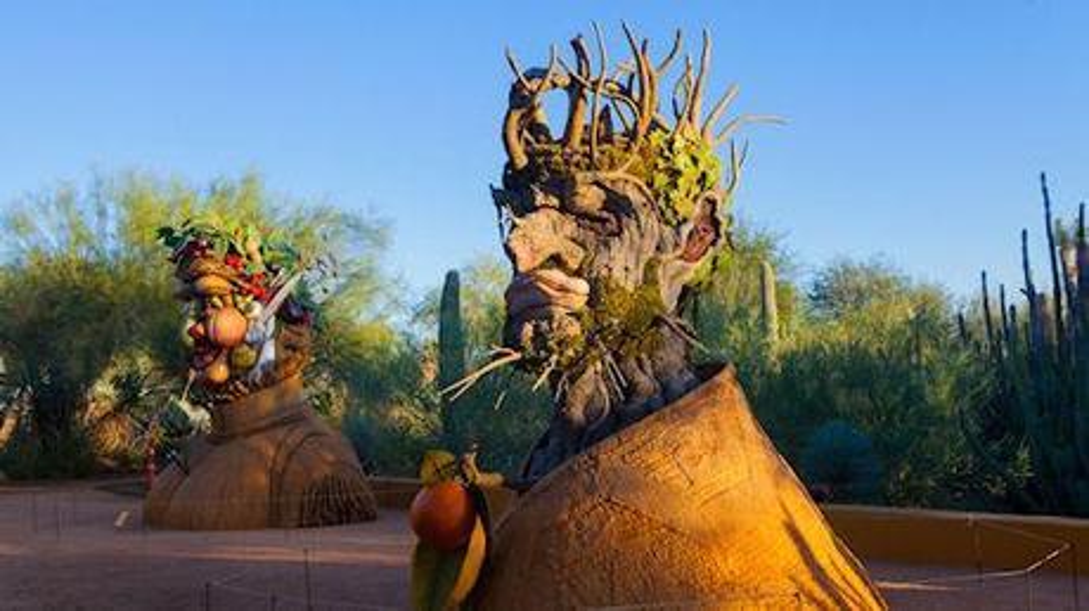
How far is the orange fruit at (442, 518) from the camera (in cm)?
439.5
